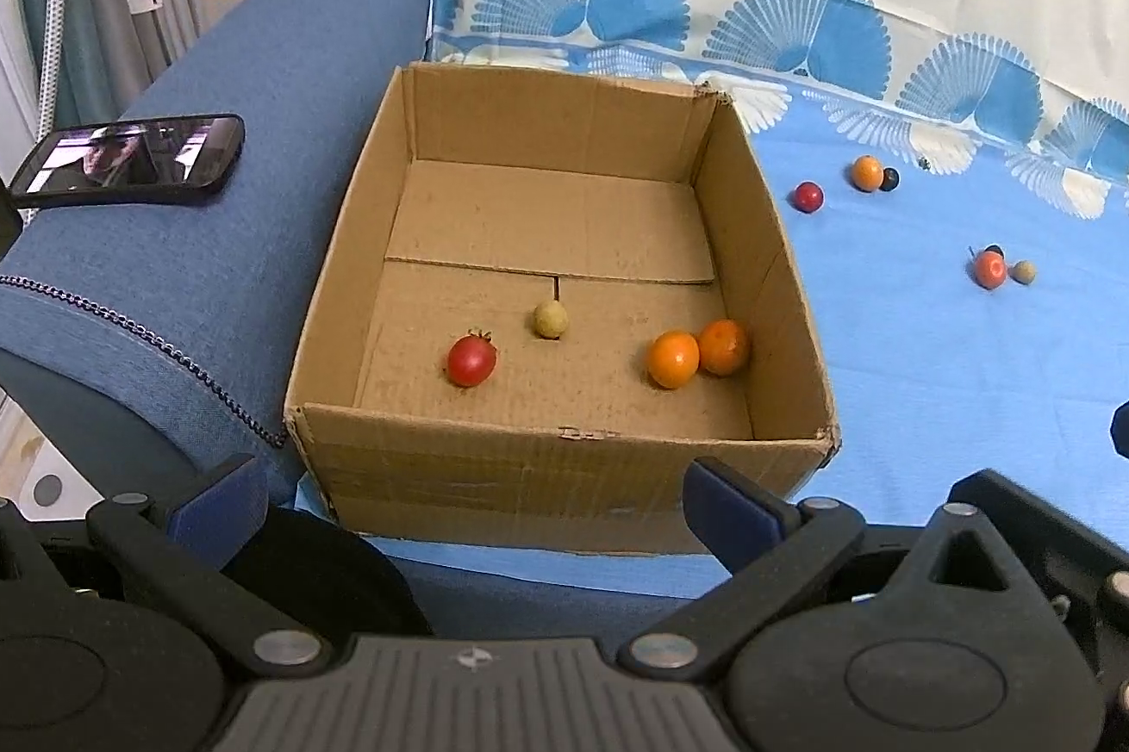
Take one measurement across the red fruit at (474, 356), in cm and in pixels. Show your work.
Physical size ≈ 4.0 cm
Endpoints: (449, 382), (492, 339)
Size in the image = sqrt((492 - 449)^2 + (382 - 339)^2) = 61 px
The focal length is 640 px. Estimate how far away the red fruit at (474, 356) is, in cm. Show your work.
Distance = focal length * physical size / size in the image = 640 * 4.0 / 61 = 42.0 cm
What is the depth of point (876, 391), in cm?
45.3
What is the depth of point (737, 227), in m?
0.464
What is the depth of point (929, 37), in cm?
65.9
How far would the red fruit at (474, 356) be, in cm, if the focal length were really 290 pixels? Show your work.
Distance = focal length * physical size / size in the image = 290 * 4.0 / 61 = 19.0 cm
